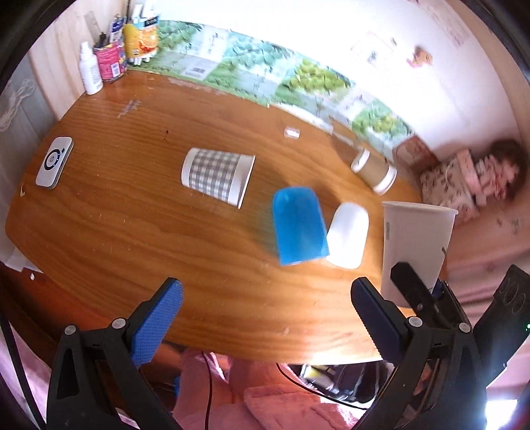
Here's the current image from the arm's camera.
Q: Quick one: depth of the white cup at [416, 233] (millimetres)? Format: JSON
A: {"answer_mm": 123}
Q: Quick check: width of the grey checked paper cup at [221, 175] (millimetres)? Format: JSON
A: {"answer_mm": 58}
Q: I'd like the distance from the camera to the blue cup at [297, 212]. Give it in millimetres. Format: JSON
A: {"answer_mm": 265}
